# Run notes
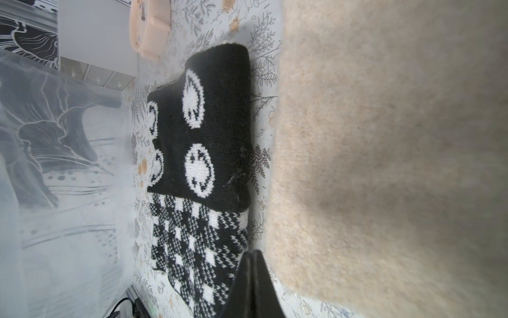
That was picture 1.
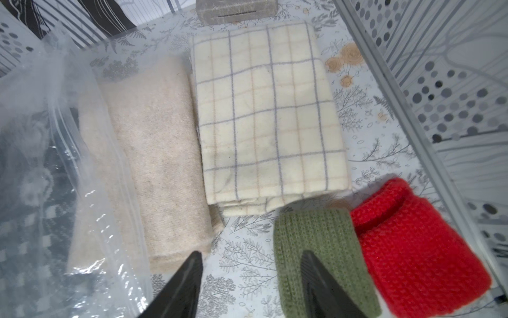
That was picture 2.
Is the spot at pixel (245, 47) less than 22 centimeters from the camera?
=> no
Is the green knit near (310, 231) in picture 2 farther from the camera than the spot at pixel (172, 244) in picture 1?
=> no
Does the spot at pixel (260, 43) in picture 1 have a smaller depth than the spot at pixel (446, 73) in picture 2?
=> yes
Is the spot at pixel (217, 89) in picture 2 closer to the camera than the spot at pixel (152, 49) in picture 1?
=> yes
